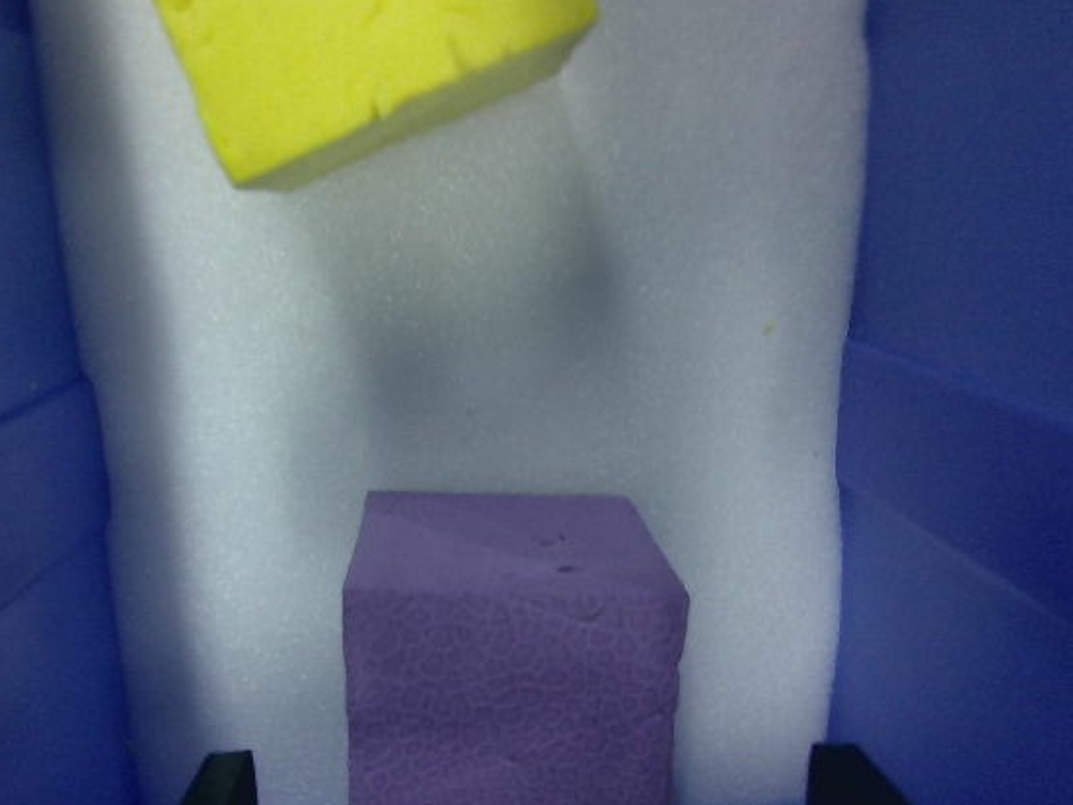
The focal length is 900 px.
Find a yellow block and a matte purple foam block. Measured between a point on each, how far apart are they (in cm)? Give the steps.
Yellow block: pixel (314, 73), depth ≈ 13.1 cm
Matte purple foam block: pixel (517, 624), depth ≈ 15.0 cm
Gap in the image plane ≈ 8.9 cm
Depth gap = 15.0 - 13.1 = 1.9 cm
Distance = sqrt(gap in the image plane^2 + depth gap^2) = sqrt(8.9^2 + 1.9^2) = 9.1 cm
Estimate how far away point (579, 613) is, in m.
0.150
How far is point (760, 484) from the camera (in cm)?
20.6
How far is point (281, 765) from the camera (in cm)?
21.9
